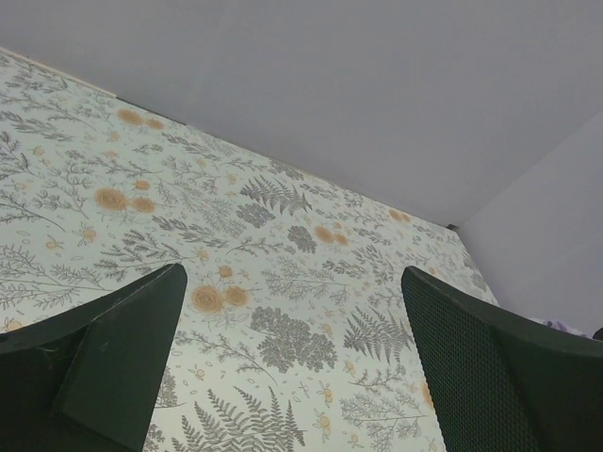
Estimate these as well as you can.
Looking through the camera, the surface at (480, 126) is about 82.7 cm away.
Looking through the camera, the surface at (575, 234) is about 81.5 cm away.
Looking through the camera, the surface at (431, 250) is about 87.2 cm away.
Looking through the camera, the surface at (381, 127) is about 78.7 cm away.
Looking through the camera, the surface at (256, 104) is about 70.8 cm away.
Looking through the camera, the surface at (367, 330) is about 56.8 cm away.
